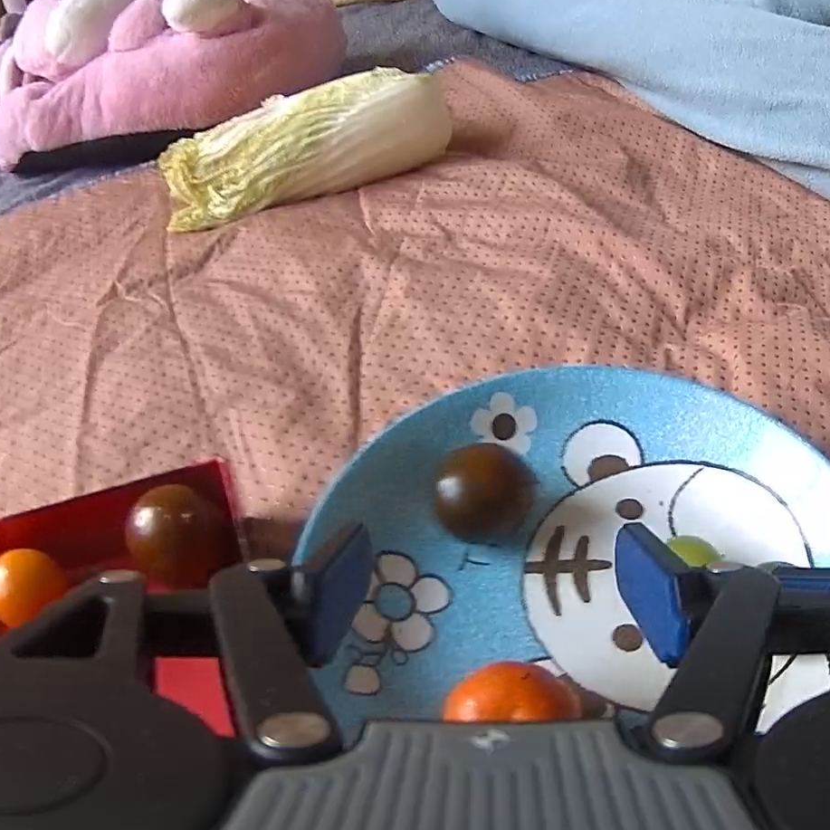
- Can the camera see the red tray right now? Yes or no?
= Yes.
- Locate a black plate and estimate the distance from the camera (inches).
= Black plate not visible.
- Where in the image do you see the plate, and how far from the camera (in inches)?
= (782, 442), 9.7 inches
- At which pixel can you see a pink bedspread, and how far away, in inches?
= (393, 288), 14.1 inches
